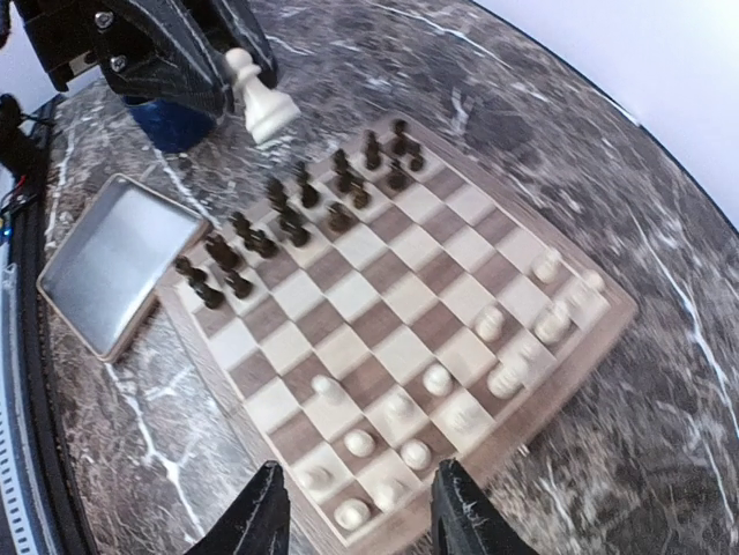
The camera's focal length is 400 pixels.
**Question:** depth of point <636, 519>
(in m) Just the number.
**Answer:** 0.210

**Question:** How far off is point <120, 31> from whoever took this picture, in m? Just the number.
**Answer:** 0.107

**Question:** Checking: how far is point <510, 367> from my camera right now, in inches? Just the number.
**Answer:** 9.8

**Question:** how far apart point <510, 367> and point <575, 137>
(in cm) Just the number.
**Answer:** 27.7

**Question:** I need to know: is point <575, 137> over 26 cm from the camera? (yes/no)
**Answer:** Yes.

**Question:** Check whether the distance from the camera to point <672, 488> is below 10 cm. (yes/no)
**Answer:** No.

